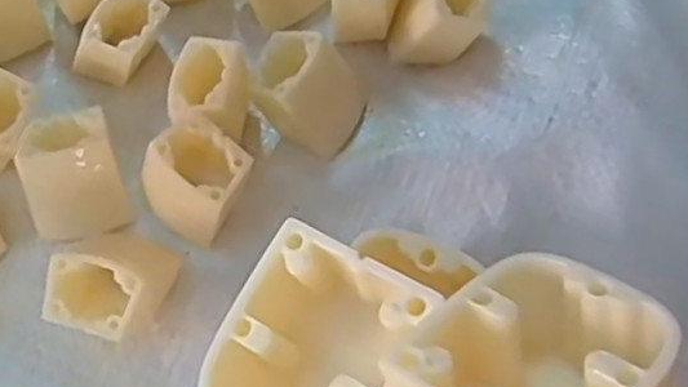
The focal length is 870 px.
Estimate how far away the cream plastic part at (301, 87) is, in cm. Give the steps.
Opposite edges: (264, 46), (354, 136)
Actual span ≈ 5.2 cm
Span in the image = √((354 − 264)² + (136 − 46)²) = 127 px
Depth = focal length × actual span / span in the image = 870 × 5.2 / 127 = 35.6 cm
